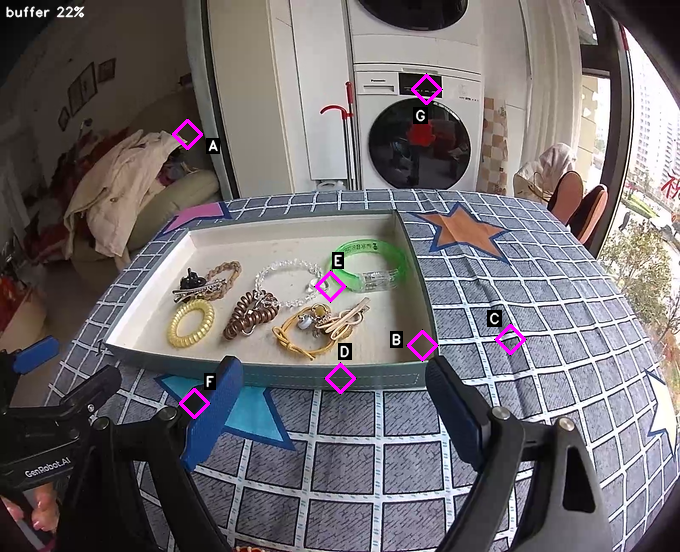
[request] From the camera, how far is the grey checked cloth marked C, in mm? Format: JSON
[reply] {"value_mm": 183}
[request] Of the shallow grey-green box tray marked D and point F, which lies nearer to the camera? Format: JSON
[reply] {"value": "point F"}
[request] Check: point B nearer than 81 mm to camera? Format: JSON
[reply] {"value": false}
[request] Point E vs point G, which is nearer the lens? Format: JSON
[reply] {"value": "point E"}
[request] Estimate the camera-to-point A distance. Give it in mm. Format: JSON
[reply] {"value_mm": 975}
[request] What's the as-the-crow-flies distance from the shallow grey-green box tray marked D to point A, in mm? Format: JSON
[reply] {"value_mm": 1366}
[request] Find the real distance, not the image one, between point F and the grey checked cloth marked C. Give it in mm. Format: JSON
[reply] {"value_mm": 227}
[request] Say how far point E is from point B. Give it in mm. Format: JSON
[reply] {"value_mm": 107}
